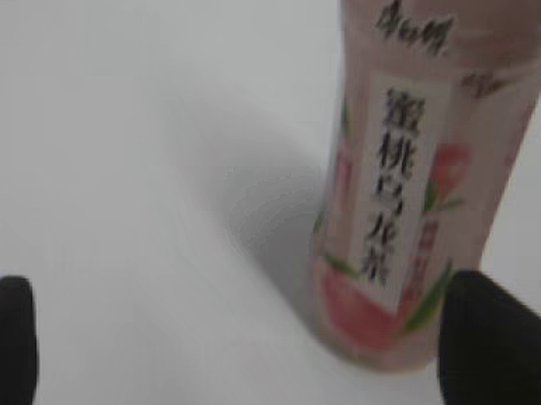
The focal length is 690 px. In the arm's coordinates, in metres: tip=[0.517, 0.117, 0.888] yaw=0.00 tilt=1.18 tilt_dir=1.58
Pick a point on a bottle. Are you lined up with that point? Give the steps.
Bottle: at (434, 114)
Going straight down, the gripper lands: below the image
Offset right in the image: about 0.053 m
Offset up in the image: about 0.075 m
Image right, in the arm's axes = (cos(yaw), sin(yaw)) = (cos(0.00), sin(0.00)) = (1.000, 0.000)
Image up, in the arm's axes = (-sin(yaw), cos(yaw)) = (0.000, 1.000)
Move = offset right * image right + offset up * image up = 0.053 * (1.000, 0.000) + 0.075 * (0.000, 1.000) = (0.053, 0.075) m
Goal = tip + move = (0.517, 0.117) + (0.053, 0.075) = (0.570, 0.192) m
Distance to move = sqrt(0.053^2 + 0.075^2) = 0.092 m
Lined up (within 0.02 m)? 0.092 >= 0.02, so no
